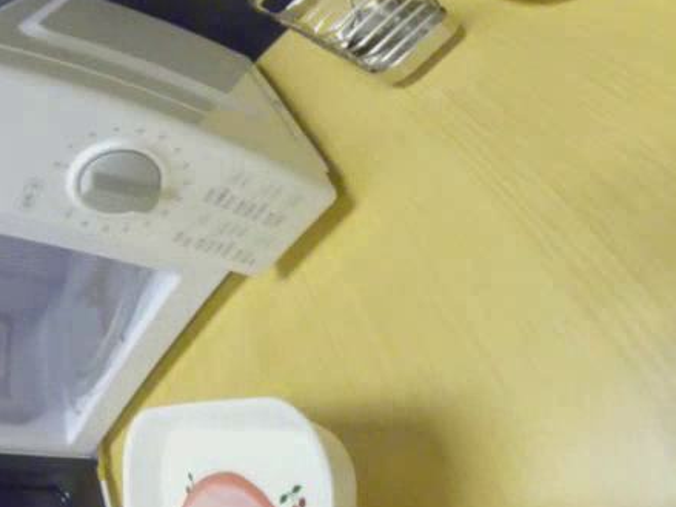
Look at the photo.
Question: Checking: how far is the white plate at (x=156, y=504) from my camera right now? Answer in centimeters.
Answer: Roughly 21.6 cm.

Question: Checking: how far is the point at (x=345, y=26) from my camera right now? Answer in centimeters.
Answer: Roughly 28.8 cm.

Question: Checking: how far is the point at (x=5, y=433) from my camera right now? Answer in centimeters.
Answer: Roughly 37.7 cm.

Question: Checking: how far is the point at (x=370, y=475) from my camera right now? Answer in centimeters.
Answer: Roughly 21.3 cm.

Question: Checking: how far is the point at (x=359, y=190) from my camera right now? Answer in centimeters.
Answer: Roughly 29.4 cm.

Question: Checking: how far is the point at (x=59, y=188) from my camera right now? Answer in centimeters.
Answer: Roughly 20.0 cm.

